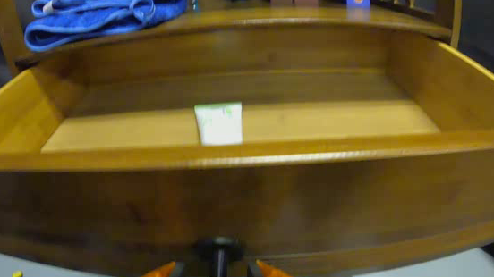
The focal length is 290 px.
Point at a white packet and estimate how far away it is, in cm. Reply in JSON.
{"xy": [219, 123], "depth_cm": 30.4}
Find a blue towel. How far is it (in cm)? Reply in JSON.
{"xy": [106, 11], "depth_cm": 26.1}
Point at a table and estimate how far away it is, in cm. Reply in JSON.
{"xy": [267, 20], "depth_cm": 25.3}
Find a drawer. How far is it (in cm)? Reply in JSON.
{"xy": [238, 194], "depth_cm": 11.3}
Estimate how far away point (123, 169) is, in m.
0.112
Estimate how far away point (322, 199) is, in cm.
11.8
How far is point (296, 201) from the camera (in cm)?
11.7
